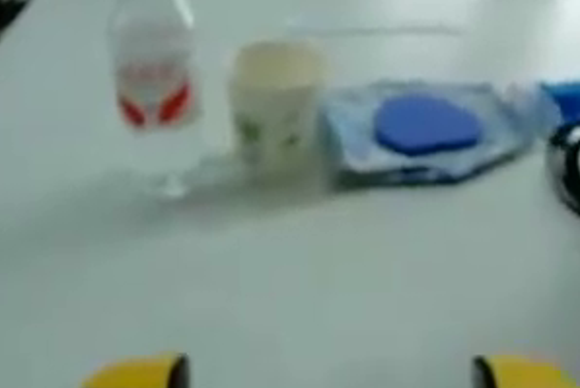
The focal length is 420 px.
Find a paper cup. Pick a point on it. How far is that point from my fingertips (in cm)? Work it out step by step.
Where the fingertips would meet: pixel (320, 349), depth ≈ 12.4 cm
Paper cup: pixel (275, 106), depth ≈ 25.6 cm
Forward = object depth - fingertip depth = 25.6 - 12.4 = 13.2 cm
Right of the fingertips ≈ -3.1 cm
Down from the fingertips ≈ -10.3 cm
Straight-line distance = √(forward² + right² + down²) = √(13.2² + (-3.1)² + (-10.3)²) = 17.0 cm
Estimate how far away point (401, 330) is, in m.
0.217
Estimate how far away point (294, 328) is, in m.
0.213
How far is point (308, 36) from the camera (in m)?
0.501
